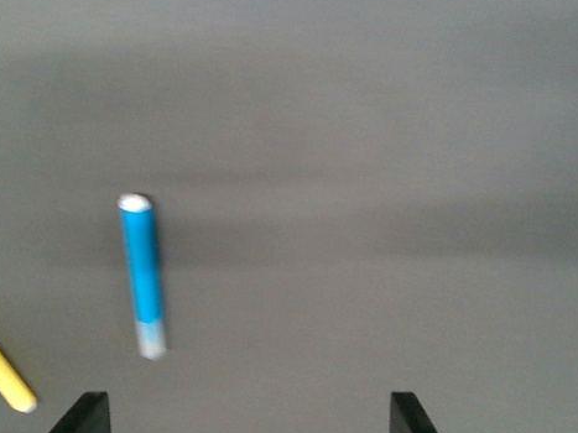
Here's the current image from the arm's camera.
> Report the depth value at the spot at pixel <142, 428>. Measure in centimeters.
Approximately 41.2 cm.
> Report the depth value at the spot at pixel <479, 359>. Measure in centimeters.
Approximately 34.8 cm.
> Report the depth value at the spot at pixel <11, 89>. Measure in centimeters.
Approximately 27.0 cm.
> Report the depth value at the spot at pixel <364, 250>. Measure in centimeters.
Approximately 30.8 cm.
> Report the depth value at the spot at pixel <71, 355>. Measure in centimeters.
Approximately 37.3 cm.
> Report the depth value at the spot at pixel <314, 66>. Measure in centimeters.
Approximately 25.5 cm.
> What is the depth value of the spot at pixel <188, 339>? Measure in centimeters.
It's roughly 35.5 cm from the lens.
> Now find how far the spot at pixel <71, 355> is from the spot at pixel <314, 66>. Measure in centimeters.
Estimated: 29.3 cm.
